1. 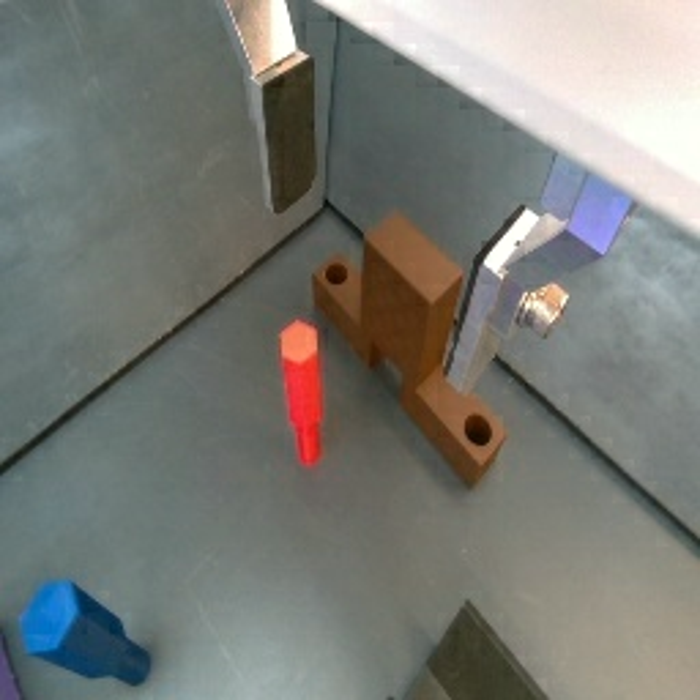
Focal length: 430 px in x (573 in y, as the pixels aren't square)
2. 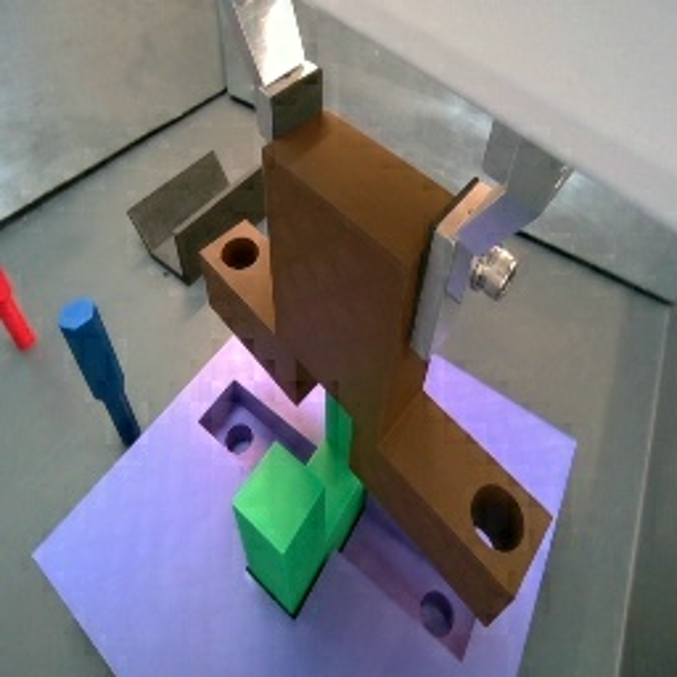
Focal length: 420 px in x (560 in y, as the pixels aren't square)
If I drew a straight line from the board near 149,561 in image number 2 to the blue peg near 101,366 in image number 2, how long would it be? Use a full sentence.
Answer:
The estimated distance from the blue peg near 101,366 in image number 2 to the board near 149,561 in image number 2 is 10.6 cm.
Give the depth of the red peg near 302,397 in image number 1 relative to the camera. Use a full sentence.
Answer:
The red peg near 302,397 in image number 1 appears at a camera distance of 25.4 cm.
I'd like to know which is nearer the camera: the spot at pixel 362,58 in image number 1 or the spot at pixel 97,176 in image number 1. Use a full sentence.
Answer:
Out of the spot at pixel 362,58 in image number 1 and the spot at pixel 97,176 in image number 1, closest to the camera is the spot at pixel 97,176 in image number 1.
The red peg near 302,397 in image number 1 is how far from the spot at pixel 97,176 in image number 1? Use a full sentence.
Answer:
The distance of the spot at pixel 97,176 in image number 1 from the red peg near 302,397 in image number 1 is about 21.9 cm.
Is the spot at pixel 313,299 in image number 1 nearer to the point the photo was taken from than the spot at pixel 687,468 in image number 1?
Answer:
No
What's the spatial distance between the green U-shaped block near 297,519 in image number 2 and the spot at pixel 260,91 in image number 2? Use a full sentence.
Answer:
The spot at pixel 260,91 in image number 2 lies at a distance from the green U-shaped block near 297,519 in image number 2 of about 12.7 cm.
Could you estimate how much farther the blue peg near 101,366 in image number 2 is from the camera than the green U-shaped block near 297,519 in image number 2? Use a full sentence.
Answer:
From the viewpoint, the blue peg near 101,366 in image number 2 is farther than the green U-shaped block near 297,519 in image number 2 by approximately 9.4 cm.
